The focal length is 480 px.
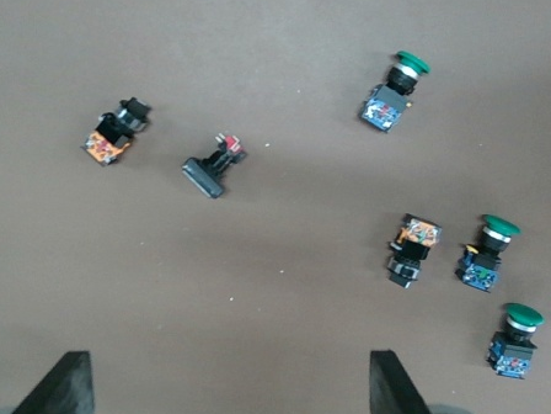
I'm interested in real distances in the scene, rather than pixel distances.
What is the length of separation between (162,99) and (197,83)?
0.04 m

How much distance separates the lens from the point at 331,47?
501 millimetres

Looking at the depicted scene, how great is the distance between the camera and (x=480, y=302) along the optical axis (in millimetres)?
564

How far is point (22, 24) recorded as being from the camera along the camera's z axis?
494 mm

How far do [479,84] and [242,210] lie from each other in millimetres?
288

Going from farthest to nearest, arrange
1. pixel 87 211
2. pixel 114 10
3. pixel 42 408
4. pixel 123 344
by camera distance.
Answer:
pixel 123 344 → pixel 87 211 → pixel 114 10 → pixel 42 408

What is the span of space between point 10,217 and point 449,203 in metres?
0.50

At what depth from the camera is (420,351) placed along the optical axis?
577 mm

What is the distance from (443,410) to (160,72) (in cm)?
52.3

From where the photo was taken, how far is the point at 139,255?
551 mm

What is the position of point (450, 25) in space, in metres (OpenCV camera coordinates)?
(0.183, -0.190, 0.496)

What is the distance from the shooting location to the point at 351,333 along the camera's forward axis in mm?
572

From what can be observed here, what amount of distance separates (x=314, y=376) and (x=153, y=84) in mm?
391

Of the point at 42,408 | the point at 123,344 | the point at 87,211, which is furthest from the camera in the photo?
the point at 123,344

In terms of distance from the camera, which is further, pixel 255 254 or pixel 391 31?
pixel 255 254

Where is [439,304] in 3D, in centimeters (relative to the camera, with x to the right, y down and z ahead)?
(19.1, 11.4, 56.4)

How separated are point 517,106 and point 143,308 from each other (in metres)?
0.48

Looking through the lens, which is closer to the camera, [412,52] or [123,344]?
[412,52]

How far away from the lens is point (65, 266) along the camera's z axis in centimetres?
55.4

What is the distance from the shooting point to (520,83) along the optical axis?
20.04 inches

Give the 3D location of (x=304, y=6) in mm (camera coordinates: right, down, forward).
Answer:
(30, -209, 492)

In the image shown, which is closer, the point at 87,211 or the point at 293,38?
the point at 293,38

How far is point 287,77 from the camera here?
1.665 feet
